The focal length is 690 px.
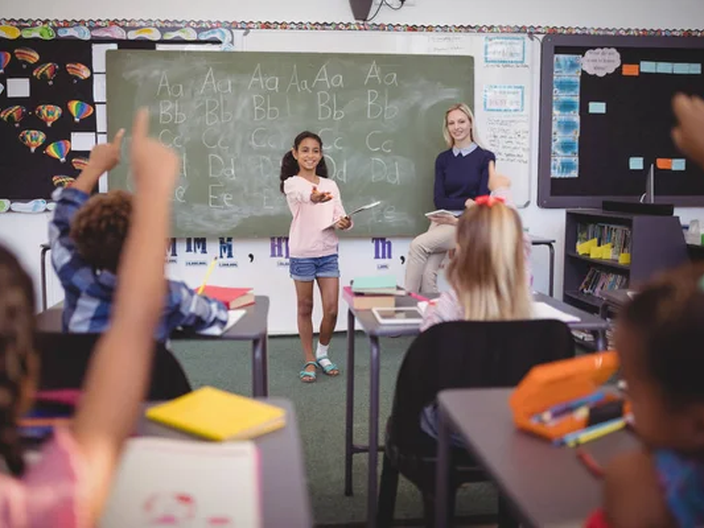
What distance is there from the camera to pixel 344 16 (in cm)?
471

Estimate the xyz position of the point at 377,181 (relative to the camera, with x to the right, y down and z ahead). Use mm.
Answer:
(175, -576, 4833)

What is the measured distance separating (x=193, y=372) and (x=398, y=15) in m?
2.75

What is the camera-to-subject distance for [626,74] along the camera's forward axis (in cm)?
498

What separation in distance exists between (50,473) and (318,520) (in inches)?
72.8

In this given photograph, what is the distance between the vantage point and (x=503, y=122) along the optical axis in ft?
16.2

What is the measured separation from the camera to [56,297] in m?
4.82

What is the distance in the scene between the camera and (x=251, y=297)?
2.45 metres

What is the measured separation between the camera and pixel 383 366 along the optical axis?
4.24 metres

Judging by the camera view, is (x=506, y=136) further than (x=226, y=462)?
Yes

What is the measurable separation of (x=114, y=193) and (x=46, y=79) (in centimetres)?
320

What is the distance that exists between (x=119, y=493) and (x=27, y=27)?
4.43 metres

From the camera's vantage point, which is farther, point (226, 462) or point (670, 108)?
point (670, 108)

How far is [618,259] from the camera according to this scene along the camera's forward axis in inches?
177

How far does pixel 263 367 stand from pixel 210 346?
2.69m

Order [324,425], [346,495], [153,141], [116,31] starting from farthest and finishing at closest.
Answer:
[116,31], [324,425], [346,495], [153,141]

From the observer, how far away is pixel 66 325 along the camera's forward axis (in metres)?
1.92

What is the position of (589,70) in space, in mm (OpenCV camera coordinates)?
(1687, -1374, 4949)

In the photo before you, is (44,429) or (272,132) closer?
(44,429)

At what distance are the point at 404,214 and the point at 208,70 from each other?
1659mm

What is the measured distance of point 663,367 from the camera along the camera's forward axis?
69 centimetres

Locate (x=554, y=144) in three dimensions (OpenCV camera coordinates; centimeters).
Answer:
(145, -86, 501)

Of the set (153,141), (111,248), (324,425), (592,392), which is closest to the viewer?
(153,141)
